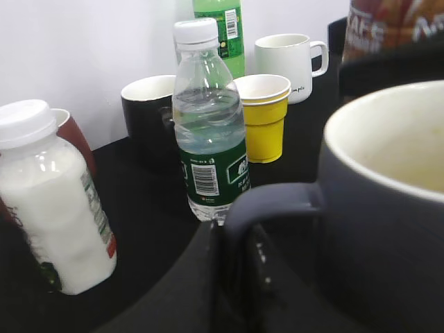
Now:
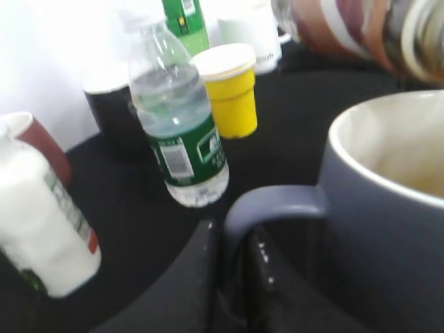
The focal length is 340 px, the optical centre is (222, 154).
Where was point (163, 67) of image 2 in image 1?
[208, 89]
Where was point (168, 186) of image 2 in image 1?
[190, 201]
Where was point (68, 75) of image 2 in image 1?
[107, 79]
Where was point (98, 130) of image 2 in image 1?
[127, 135]
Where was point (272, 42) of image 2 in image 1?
[306, 76]
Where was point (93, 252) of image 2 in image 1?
[110, 256]
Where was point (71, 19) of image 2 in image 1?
[119, 27]
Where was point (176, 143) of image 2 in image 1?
[208, 162]
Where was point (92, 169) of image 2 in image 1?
[116, 172]
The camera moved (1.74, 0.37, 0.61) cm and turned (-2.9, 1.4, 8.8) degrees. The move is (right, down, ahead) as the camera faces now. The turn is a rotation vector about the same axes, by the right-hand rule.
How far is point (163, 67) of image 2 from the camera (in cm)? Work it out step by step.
Match in image 1: (208, 89)
Lens distortion: small
Without the rotation = (208, 89) rotated by (2.9, -1.4, -8.8) degrees = (188, 75)
Disparity in x = 188 − 163 = 25 px
Pixels from centre = 188 − 222 = -34 px
Depth = (focal length × move right − pixels from centre × move ahead) / disparity = (340 × 1.74 − (-34) × 0.61) / 25 = (591.6 − (-20.74)) / 25 = 612.34 / 25 = 24.5 cm
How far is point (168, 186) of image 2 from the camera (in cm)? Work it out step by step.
Match in image 1: (190, 201)
Lens distortion: small
Without the rotation = (190, 201) rotated by (2.9, -1.4, -8.8) degrees = (188, 189)
Disparity in x = 188 − 168 = 20 px
Pixels from centre = 188 − 222 = -34 px
Depth = (focal length × move right − pixels from centre × move ahead) / disparity = (340 × 1.74 − (-34) × 0.61) / 20 = (591.6 − (-20.74)) / 20 = 612.34 / 20 = 30.6 cm
